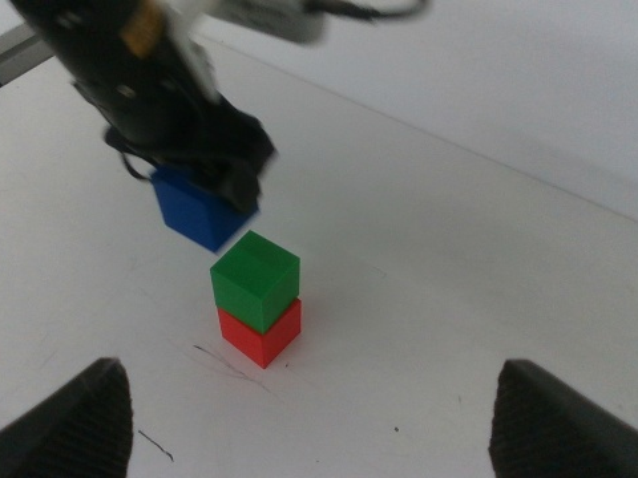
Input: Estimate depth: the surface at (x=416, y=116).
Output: 71.5 centimetres
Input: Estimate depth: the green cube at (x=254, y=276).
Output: 44.5 centimetres
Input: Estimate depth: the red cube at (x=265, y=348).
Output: 49.0 centimetres
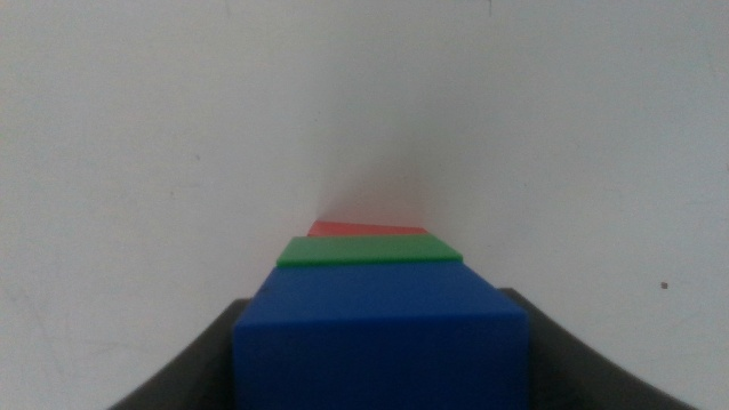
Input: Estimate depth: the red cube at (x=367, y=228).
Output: 22.4 centimetres
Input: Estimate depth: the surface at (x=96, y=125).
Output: 22.0 centimetres
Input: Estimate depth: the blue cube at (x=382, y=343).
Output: 9.2 centimetres
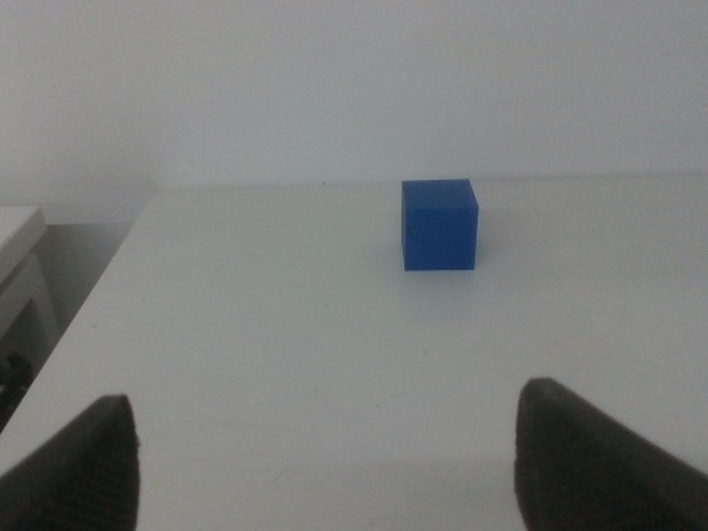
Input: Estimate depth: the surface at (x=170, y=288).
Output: 47.7 centimetres
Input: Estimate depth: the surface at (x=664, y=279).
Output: 46.7 centimetres
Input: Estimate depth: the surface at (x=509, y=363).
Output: 39.2 centimetres
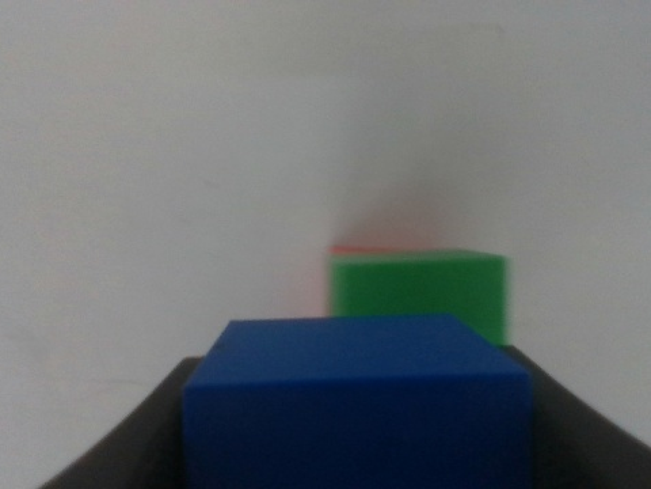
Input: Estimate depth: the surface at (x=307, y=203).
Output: 26.9 centimetres
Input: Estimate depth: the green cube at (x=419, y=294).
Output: 20.0 centimetres
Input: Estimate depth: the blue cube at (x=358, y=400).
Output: 9.0 centimetres
